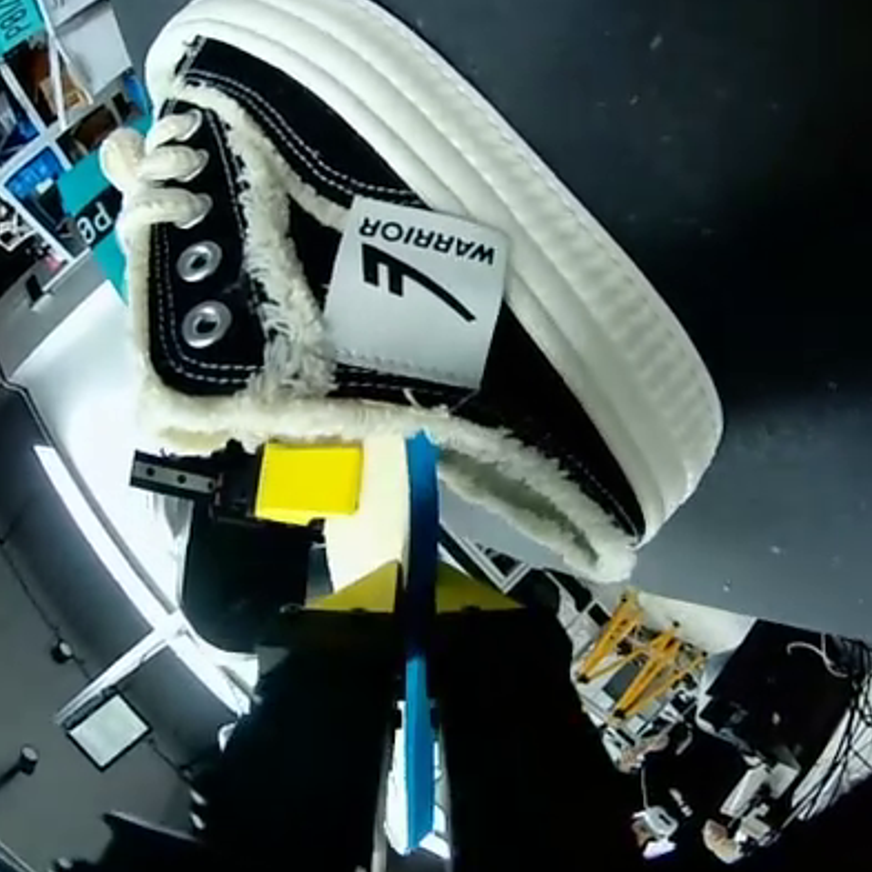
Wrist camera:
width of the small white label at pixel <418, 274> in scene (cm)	3.6
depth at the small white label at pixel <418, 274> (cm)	9.7
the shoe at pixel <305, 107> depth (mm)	101
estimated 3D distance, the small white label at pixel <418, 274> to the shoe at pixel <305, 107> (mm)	55
